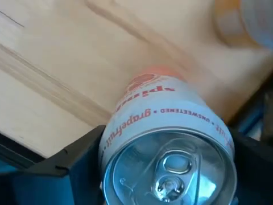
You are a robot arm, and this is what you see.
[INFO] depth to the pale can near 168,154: 0.078 metres
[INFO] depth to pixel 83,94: 0.199 metres
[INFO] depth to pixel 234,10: 0.126 metres
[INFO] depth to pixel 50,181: 0.047 metres
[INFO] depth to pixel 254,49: 0.166 metres
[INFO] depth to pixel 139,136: 0.070 metres
